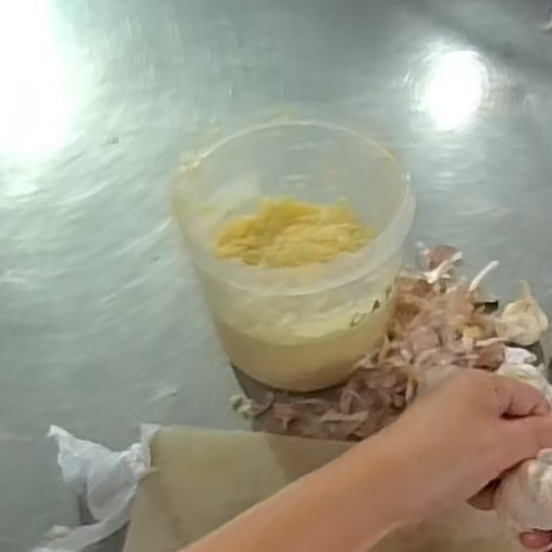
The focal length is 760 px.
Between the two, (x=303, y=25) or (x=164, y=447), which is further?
(x=303, y=25)

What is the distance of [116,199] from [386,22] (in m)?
0.33

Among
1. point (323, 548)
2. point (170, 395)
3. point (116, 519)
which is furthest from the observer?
point (170, 395)

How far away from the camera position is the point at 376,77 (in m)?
0.72

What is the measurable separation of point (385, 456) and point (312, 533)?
0.05 m

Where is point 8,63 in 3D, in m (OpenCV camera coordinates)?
(-0.262, -0.208, 0.774)

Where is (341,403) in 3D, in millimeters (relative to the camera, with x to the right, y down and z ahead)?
(43, 83, 490)

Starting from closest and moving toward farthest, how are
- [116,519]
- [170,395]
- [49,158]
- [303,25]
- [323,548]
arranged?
[323,548], [116,519], [170,395], [49,158], [303,25]

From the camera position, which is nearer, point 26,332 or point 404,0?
point 26,332

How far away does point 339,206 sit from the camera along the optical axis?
0.53m

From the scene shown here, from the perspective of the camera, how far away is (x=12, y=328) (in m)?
0.57

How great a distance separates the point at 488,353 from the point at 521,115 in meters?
0.27

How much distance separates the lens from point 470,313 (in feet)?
1.70

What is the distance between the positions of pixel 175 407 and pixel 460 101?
0.38 metres

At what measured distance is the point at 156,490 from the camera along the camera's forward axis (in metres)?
0.46

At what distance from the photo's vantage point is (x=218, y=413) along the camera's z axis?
507mm

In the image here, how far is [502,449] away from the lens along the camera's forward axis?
1.172 feet

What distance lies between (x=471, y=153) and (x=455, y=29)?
0.17 metres

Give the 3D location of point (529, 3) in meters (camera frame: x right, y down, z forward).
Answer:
(0.250, -0.268, 0.753)

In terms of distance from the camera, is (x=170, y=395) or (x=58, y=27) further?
(x=58, y=27)

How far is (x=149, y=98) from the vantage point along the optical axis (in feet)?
2.40

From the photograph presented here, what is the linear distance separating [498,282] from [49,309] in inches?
13.38

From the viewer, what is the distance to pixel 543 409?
15.48 inches
